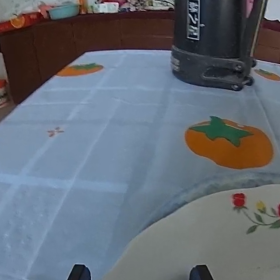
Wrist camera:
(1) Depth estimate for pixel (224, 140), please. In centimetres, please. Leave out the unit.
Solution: 26.0
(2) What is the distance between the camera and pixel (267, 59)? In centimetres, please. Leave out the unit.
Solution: 187.0
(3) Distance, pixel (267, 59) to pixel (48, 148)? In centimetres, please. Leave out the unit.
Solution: 203.1
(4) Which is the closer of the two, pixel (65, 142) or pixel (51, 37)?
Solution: pixel (65, 142)
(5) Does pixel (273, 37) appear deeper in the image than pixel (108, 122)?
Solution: yes
